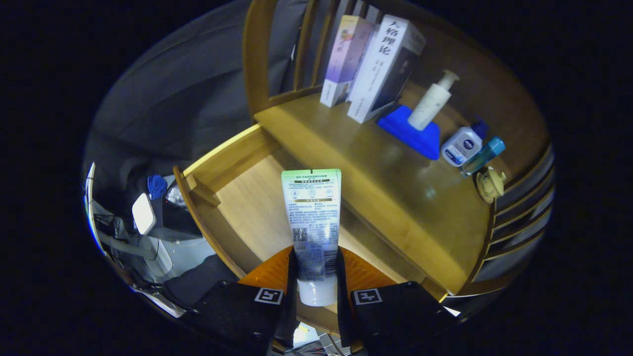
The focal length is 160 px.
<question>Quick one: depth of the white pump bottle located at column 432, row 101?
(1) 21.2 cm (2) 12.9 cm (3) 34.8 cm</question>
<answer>1</answer>
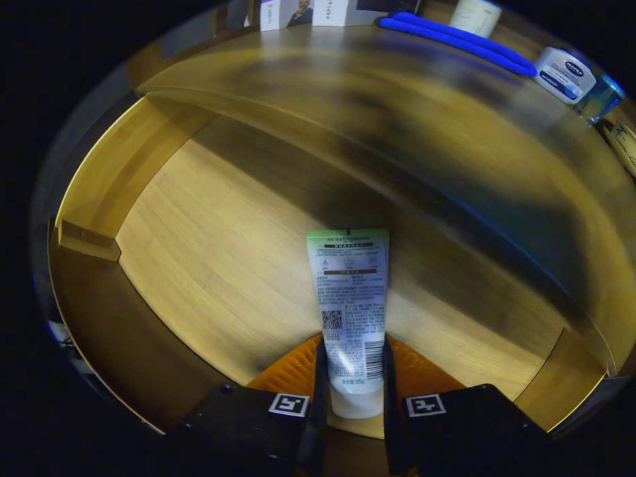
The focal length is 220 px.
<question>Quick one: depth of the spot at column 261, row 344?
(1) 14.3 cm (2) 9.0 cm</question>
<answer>1</answer>
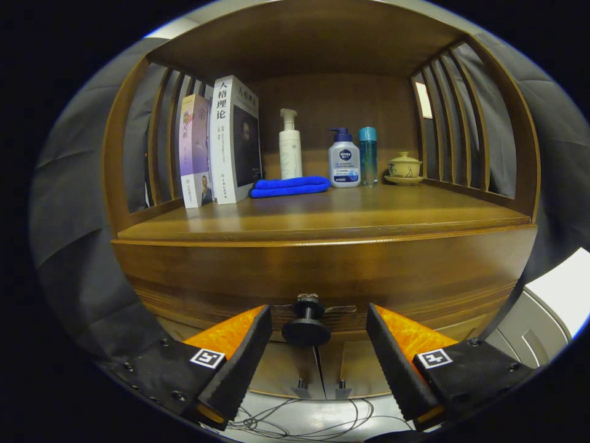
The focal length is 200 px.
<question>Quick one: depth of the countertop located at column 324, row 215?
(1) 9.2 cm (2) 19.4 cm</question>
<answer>2</answer>
